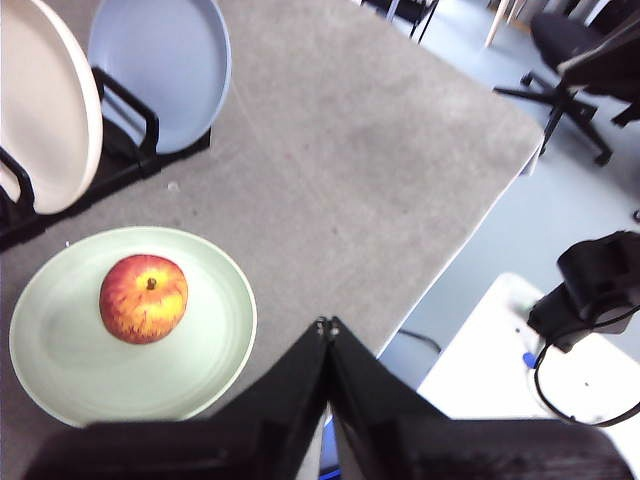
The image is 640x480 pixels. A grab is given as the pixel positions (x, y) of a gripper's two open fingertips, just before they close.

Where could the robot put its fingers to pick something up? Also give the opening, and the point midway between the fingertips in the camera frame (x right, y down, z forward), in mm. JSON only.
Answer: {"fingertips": [[87, 310], [198, 294]], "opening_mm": 90, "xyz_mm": [-159, 53, 398]}

